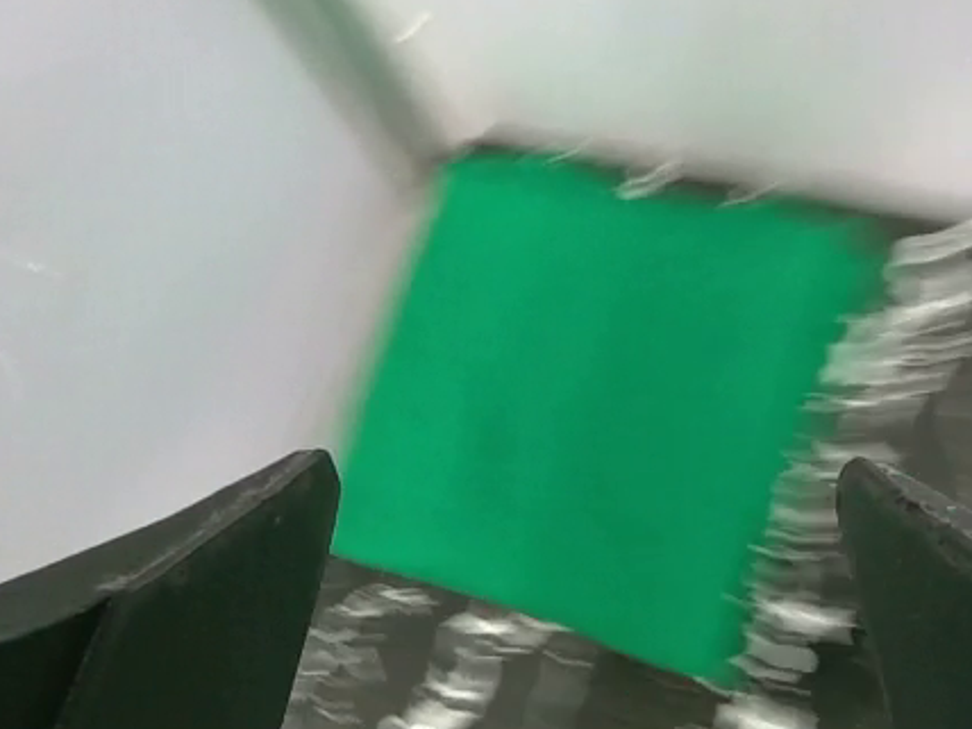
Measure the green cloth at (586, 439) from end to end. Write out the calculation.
Real size ≈ 22.9 cm
Opposite edges: (527, 612), (671, 194)
Size in the image = √((671 − 527)² + (612 − 194)²) = 442 px
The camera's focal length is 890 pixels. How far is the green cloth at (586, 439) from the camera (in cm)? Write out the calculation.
Distance = focal length × real size ÷ size in the image = 890 × 22.9 ÷ 442 = 46.1 cm
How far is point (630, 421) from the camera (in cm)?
43.3
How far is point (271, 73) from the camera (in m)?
0.431
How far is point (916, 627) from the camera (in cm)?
11.8
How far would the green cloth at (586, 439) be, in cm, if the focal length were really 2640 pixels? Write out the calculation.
Distance = focal length × real size ÷ size in the image = 2640 × 22.9 ÷ 442 = 136.8 cm
